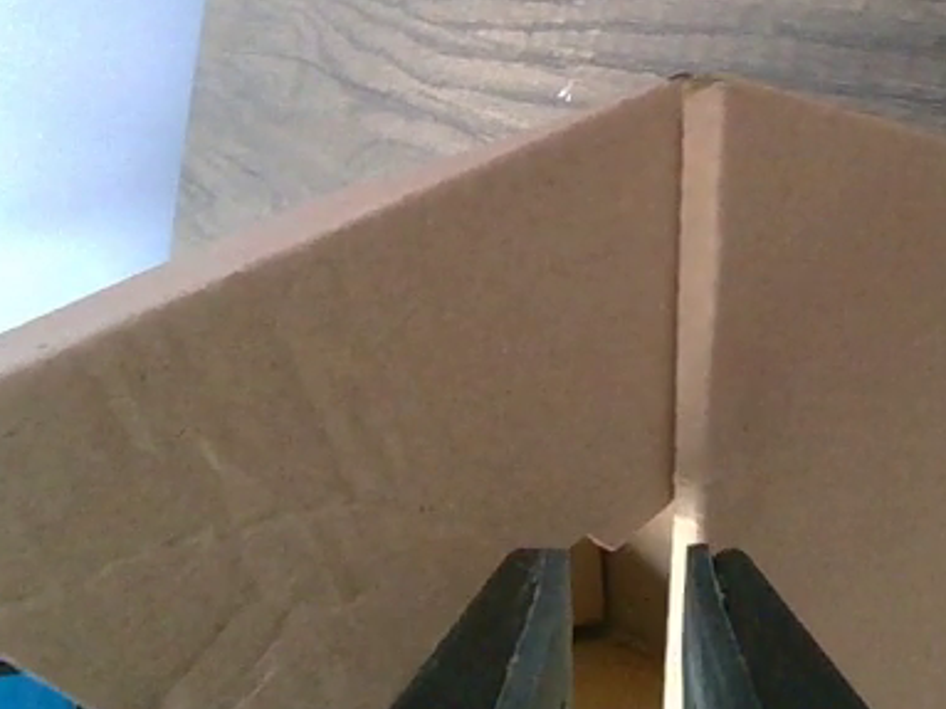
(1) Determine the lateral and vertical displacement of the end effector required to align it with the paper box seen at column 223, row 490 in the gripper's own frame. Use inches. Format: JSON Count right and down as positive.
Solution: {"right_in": -1.4, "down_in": -0.6}
